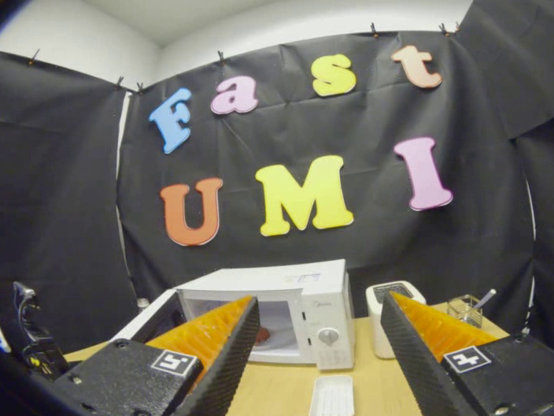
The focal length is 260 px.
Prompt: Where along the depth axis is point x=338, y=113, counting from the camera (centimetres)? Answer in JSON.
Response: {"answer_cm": 91.1}

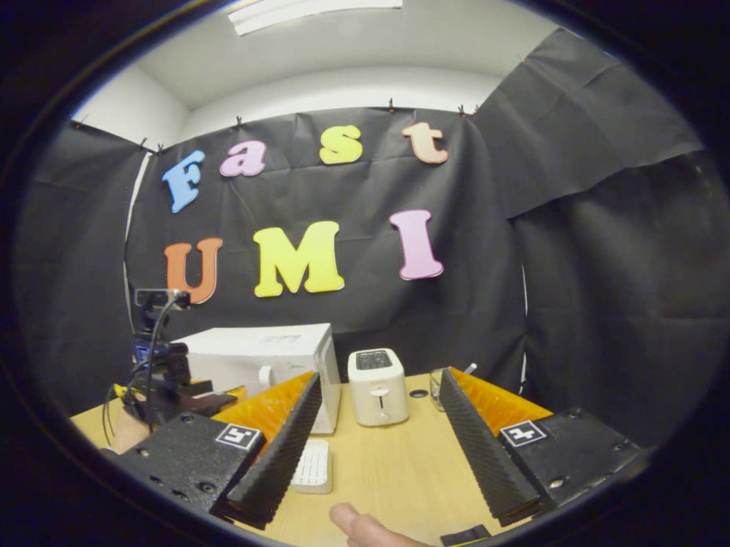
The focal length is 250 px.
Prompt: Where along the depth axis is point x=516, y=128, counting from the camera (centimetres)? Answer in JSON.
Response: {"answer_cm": 67.8}

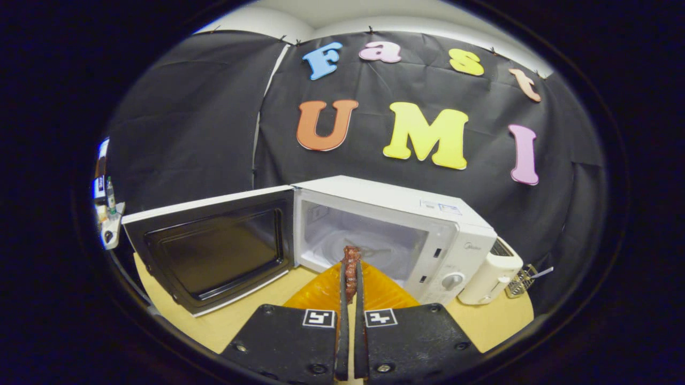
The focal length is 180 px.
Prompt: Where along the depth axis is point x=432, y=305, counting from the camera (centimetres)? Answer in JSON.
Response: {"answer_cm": 6.2}

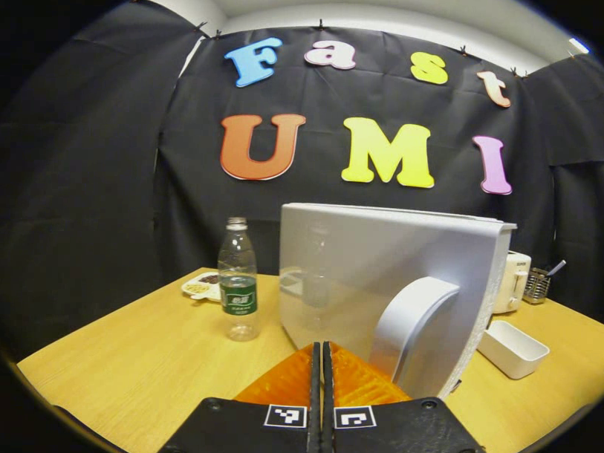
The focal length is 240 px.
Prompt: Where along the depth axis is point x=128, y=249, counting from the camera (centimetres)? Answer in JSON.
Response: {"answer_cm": 65.7}

